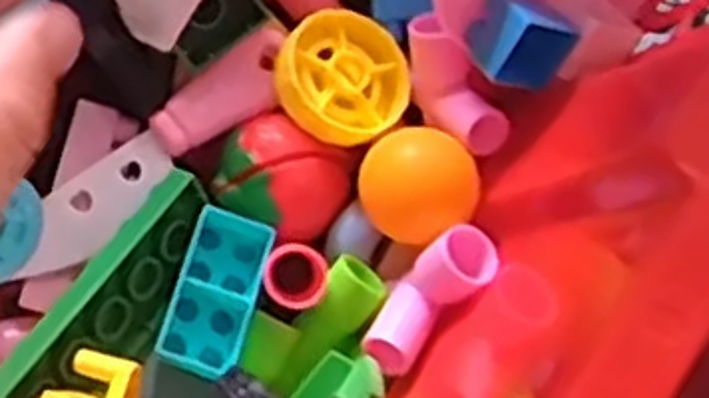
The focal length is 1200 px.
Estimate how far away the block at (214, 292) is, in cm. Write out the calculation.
Edges: (240, 215), (186, 372)
Real size ≈ 5.1 cm
Size in pixels = √((240 - 186)² + (372 - 215)²) = 166 px
Distance from the camera = focal length · real size / size in pixels = 1200 · 5.1 / 166 = 36.9 cm
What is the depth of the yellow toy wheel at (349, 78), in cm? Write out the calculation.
Edges: (343, 8), (343, 148)
Real size ≈ 4.6 cm
Size in pixels = 148 - 8 = 140 px
Distance from the camera = focal length · real size / size in pixels = 1200 · 4.6 / 140 = 39.4 cm
